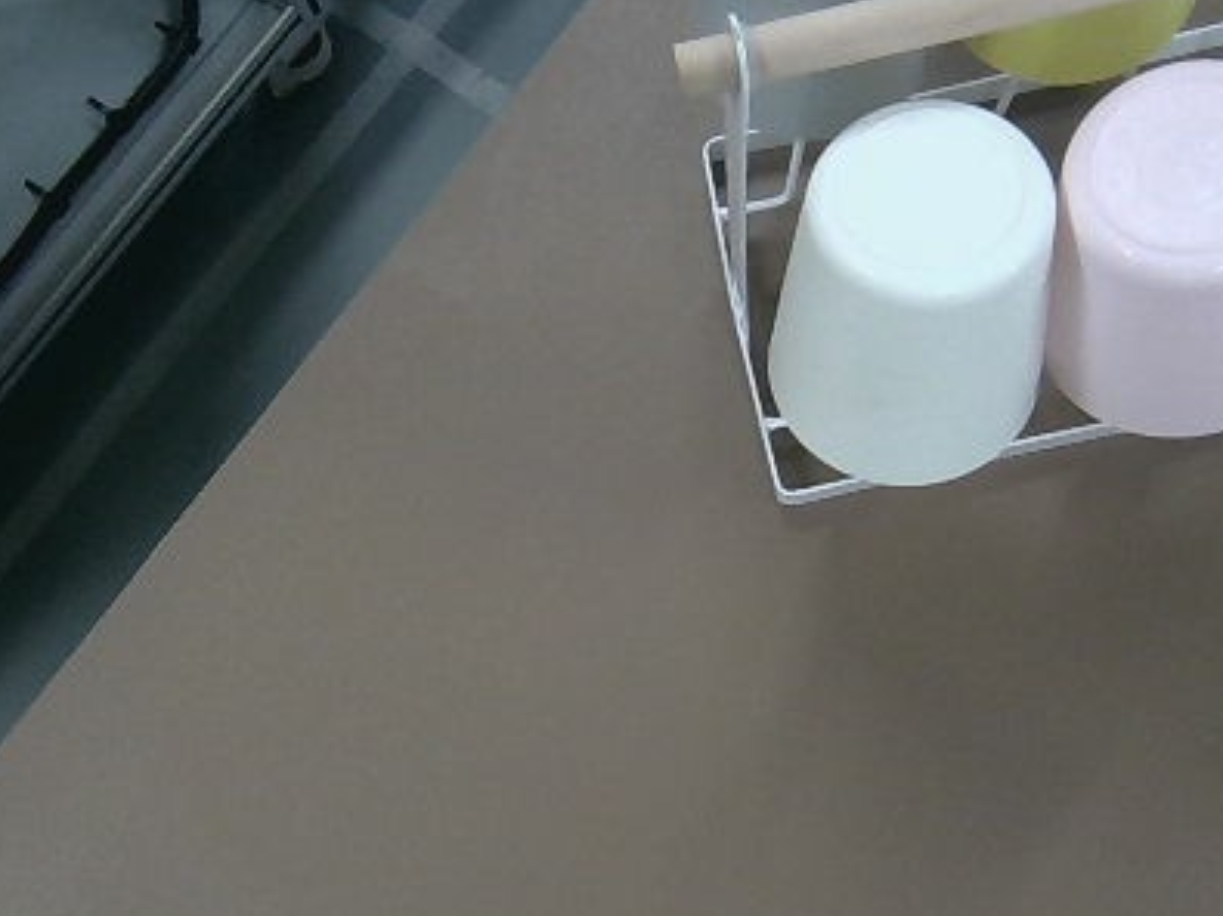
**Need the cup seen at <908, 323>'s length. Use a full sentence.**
The maximum extent of the cup seen at <908, 323> is roughly 0.100 metres.

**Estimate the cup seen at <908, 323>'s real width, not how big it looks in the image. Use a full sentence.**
The true width of the cup seen at <908, 323> is 0.062 metres.

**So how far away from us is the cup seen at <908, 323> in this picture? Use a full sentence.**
Looking through the camera, the cup seen at <908, 323> is about 0.334 metres away.

